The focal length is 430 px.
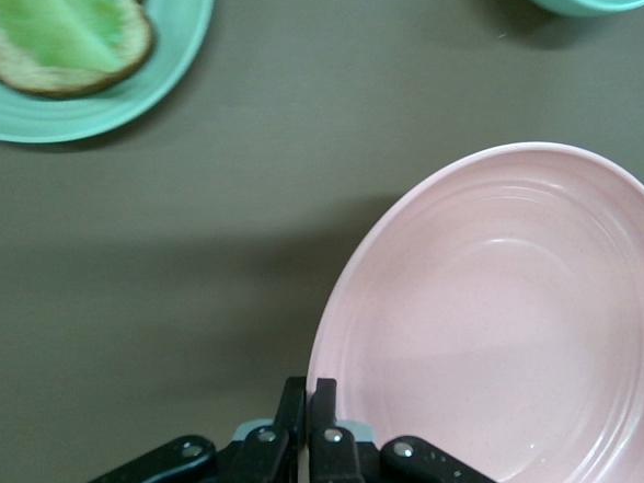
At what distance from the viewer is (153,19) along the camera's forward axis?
0.836 ft

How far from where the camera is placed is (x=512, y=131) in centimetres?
30.7

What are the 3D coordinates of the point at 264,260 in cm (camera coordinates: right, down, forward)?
(-3.9, 1.3, 29.3)

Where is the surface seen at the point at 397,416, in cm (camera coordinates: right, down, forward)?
(3.1, 7.2, 17.2)

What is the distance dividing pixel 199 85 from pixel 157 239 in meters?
0.10

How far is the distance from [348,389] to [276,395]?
163 mm

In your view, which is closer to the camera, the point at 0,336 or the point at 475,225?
the point at 475,225

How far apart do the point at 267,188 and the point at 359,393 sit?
16.3 cm

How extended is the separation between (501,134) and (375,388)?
0.22 m

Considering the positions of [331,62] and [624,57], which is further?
[624,57]

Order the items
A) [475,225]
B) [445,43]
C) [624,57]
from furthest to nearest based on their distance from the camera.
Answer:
[624,57] → [445,43] → [475,225]

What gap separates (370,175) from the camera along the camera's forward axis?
296 millimetres

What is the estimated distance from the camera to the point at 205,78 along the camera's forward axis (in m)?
0.27

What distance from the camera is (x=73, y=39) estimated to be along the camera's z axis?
8.43 inches

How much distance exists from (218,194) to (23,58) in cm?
12.5

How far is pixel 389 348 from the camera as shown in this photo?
170mm

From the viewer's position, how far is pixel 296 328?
304mm

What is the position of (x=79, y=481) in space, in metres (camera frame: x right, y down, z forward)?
(-0.168, 0.166, 0.296)

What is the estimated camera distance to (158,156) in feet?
0.90

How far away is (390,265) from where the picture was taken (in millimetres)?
167

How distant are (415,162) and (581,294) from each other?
14.7 centimetres

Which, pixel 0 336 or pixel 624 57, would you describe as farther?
pixel 624 57

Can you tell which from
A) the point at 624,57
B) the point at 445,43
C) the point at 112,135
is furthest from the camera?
the point at 624,57
